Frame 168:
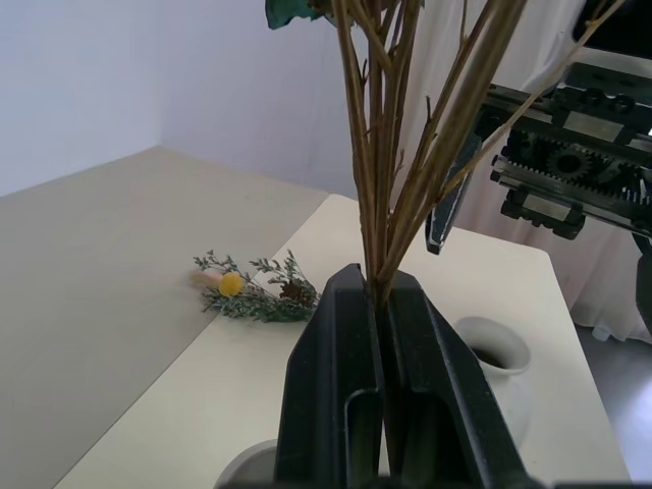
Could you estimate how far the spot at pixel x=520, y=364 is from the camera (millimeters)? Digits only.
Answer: 260
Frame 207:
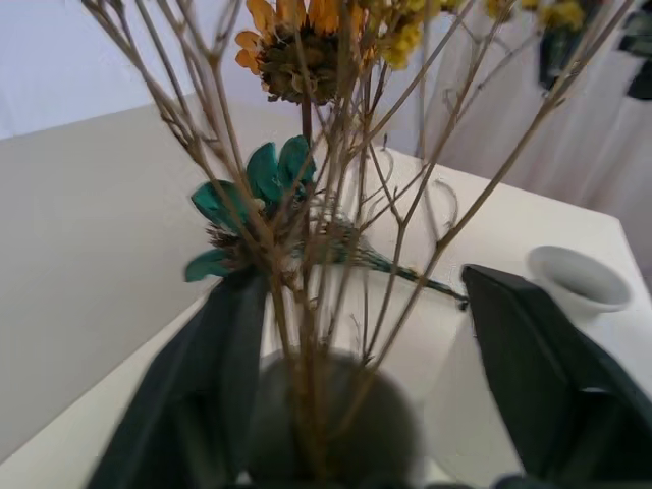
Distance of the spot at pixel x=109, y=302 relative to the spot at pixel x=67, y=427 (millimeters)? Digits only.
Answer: 111
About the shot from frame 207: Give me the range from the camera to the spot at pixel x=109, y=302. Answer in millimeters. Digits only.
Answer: 329
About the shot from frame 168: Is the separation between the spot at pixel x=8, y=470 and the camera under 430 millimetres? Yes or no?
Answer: yes
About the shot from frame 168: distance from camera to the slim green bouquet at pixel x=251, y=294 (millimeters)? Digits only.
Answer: 434
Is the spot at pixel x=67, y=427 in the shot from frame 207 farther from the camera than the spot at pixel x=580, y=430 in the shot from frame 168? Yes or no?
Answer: no
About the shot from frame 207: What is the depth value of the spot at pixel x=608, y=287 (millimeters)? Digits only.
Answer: 206
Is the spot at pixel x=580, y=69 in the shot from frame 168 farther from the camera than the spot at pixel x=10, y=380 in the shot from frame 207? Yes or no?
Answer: no
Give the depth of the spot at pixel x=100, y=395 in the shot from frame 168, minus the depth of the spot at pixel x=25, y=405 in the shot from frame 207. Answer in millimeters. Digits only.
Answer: 80
